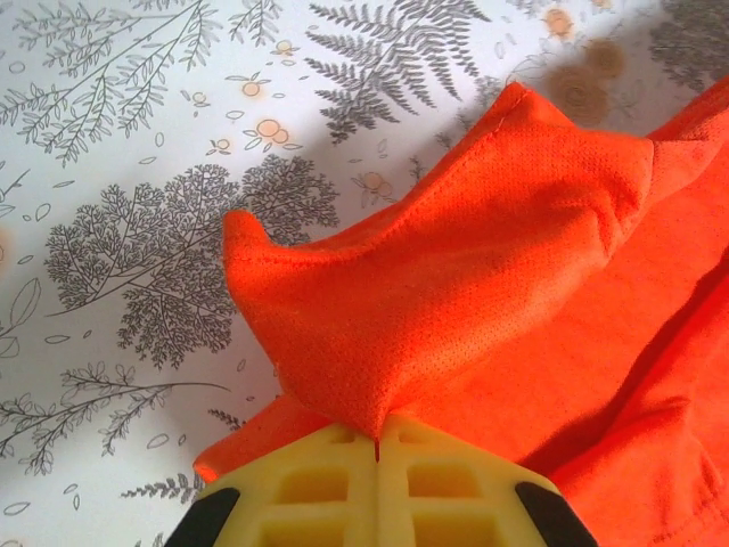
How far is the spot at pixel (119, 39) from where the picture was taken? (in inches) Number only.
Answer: 8.8
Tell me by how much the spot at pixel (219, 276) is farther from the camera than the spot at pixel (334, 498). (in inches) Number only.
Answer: 5.1
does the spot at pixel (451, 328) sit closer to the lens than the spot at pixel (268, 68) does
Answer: Yes.
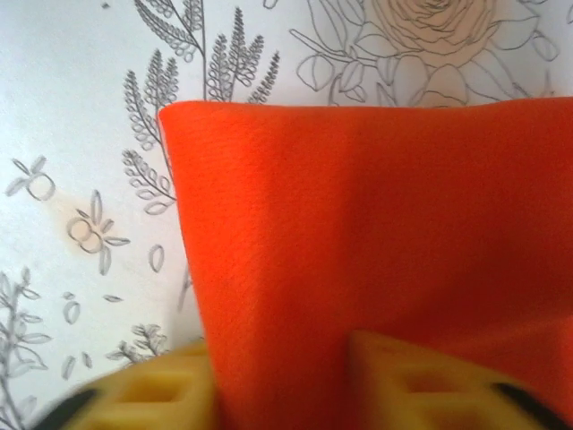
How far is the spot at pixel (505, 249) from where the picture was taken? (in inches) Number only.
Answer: 3.9
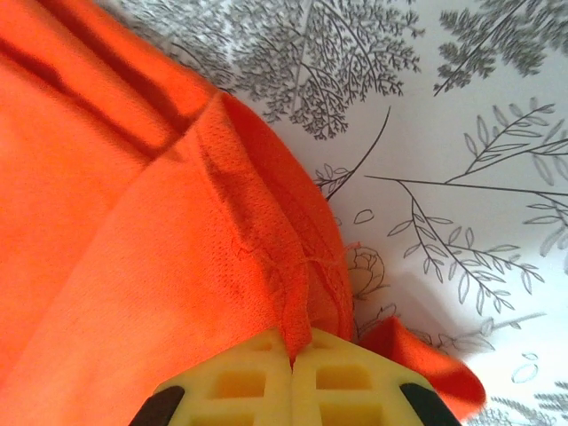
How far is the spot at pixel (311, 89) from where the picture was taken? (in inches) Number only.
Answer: 4.5
